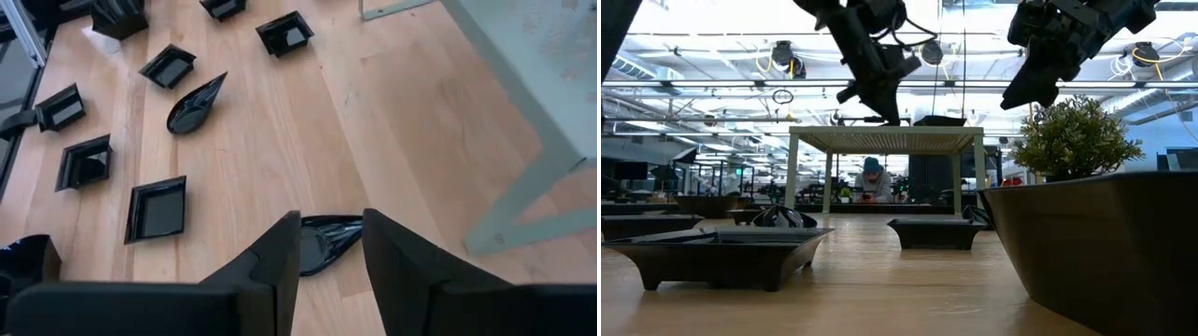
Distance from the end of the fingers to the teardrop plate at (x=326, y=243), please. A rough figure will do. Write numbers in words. One hundred forty-nine millimetres
